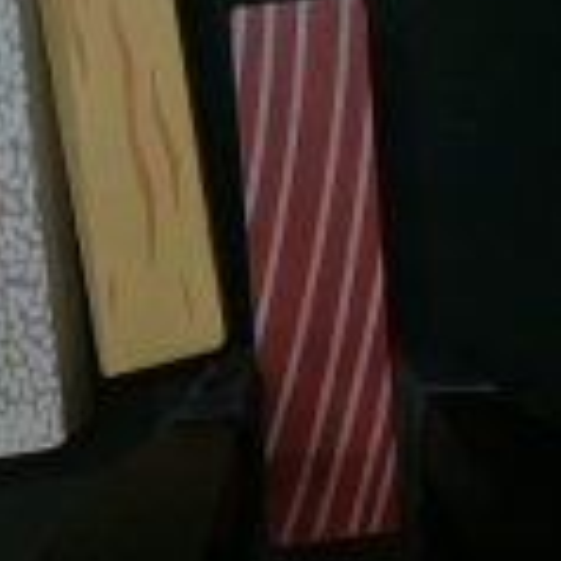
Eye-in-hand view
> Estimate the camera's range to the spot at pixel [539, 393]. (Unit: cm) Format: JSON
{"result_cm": 14.6}
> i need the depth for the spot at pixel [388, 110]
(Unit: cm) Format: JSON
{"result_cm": 14.3}
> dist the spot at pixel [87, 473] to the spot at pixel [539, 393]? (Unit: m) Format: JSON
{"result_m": 0.089}
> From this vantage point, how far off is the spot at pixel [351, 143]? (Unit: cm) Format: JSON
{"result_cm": 12.4}
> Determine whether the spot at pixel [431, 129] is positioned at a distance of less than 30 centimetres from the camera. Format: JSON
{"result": true}
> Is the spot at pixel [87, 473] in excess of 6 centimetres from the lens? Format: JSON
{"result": true}
